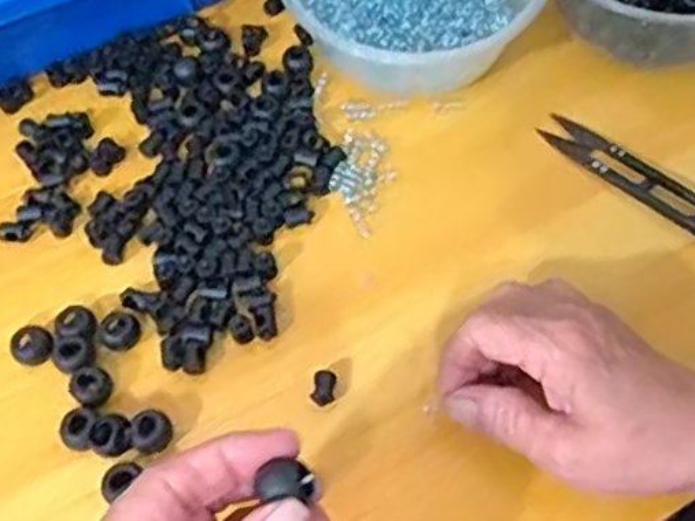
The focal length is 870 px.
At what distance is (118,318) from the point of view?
0.39 m

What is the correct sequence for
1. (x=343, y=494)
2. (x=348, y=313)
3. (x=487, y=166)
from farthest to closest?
(x=487, y=166) → (x=348, y=313) → (x=343, y=494)

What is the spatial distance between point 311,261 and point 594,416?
157mm

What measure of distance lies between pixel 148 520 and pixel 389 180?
23.1 cm

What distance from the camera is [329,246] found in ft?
1.37

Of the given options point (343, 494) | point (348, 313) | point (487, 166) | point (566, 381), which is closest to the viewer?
point (566, 381)

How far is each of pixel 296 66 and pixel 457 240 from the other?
14.0 centimetres

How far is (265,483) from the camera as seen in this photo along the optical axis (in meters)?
0.26

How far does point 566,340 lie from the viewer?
321mm

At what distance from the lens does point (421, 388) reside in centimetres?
37.6

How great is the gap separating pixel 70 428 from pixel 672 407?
0.24 metres

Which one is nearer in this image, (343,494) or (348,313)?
(343,494)

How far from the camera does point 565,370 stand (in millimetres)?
319

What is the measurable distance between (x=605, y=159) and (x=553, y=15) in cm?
9.8

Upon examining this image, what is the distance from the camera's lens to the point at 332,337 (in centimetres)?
39.2

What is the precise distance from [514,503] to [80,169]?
0.882 ft

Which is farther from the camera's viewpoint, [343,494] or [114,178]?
[114,178]

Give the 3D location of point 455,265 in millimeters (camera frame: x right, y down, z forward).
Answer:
(51, 2, 406)

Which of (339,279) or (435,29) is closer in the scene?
(339,279)

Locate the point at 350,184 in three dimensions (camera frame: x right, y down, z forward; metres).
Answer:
(0.001, -0.038, 0.434)

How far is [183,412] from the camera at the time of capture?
0.38m

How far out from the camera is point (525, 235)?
41.5cm

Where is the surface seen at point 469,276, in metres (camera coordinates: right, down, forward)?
(0.057, 0.007, 0.400)
